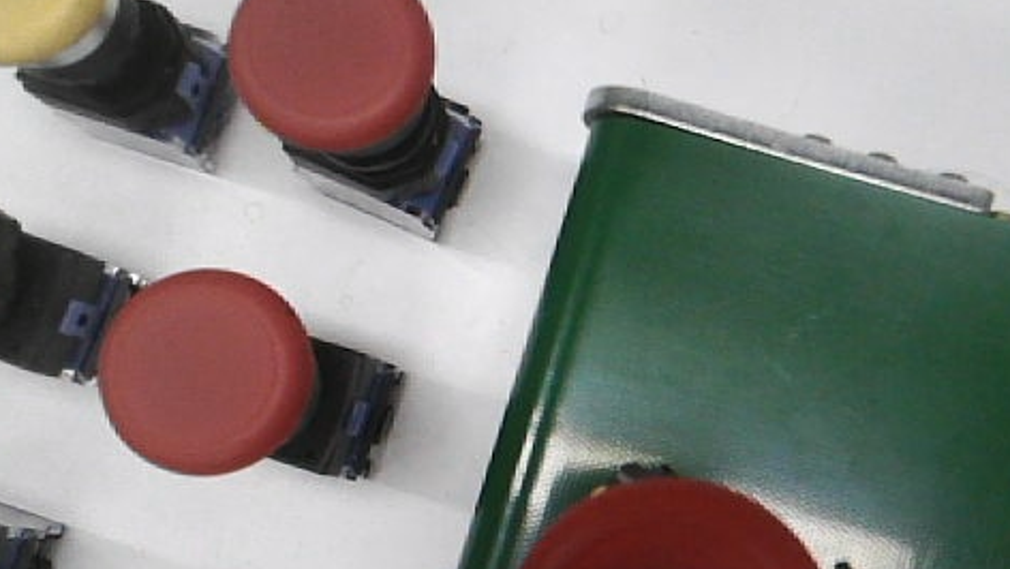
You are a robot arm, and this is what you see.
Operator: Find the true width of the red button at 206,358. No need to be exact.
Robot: 37 mm
